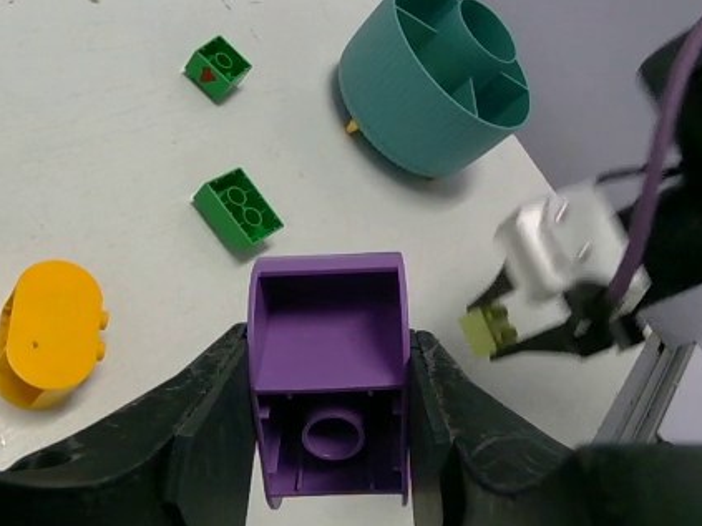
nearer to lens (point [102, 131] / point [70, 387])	Point [70, 387]
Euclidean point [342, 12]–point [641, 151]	350 mm
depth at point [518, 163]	689 mm
